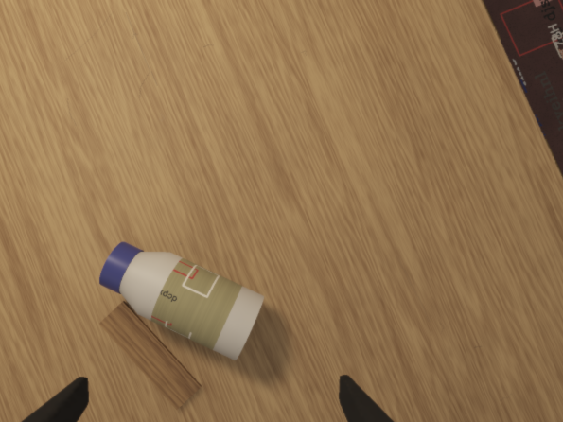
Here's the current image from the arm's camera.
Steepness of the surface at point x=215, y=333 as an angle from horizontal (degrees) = 21
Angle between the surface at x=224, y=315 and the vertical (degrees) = 78
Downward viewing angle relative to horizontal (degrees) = 85
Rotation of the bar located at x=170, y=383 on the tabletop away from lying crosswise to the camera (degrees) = 47
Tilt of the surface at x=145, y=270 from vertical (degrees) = 56
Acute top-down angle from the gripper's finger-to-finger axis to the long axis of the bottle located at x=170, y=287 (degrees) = 25
